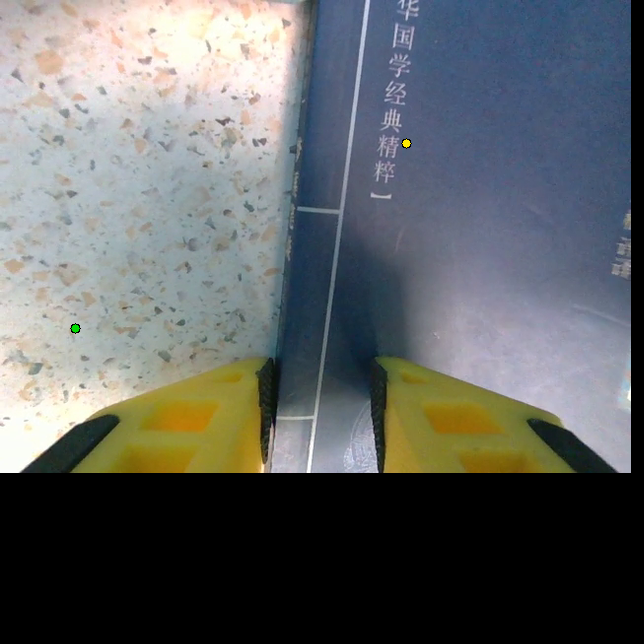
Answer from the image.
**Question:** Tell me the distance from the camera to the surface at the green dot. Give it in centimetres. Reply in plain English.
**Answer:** About 8.1 cm from the camera.

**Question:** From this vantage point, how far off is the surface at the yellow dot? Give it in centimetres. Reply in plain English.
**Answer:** It's roughly 8.0 cm from the lens.

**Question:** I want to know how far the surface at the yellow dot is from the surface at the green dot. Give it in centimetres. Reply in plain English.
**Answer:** Estimated: 8.0 cm.

